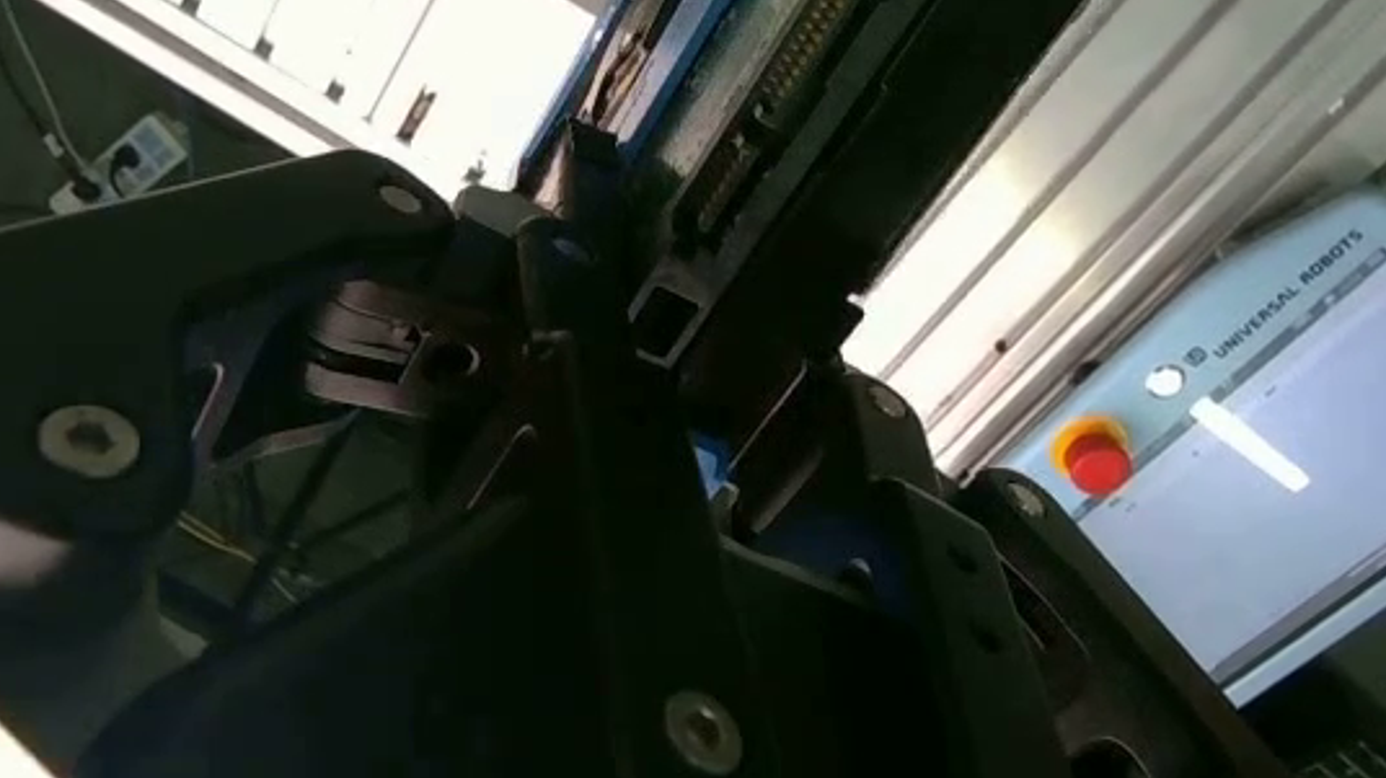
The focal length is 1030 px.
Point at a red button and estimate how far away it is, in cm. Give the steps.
Pixel: (1100, 463)
Opposite edges: (1083, 436), (1111, 491)
Apparent size = √((1111 − 1083)² + (491 − 436)²) = 62 px
Physical size ≈ 3.0 cm
Distance from the camera = focal length × physical size / apparent size = 1030 × 3.0 / 62 = 49.8 cm
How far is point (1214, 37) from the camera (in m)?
0.46
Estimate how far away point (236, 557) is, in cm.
167.3
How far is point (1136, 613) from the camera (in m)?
0.11
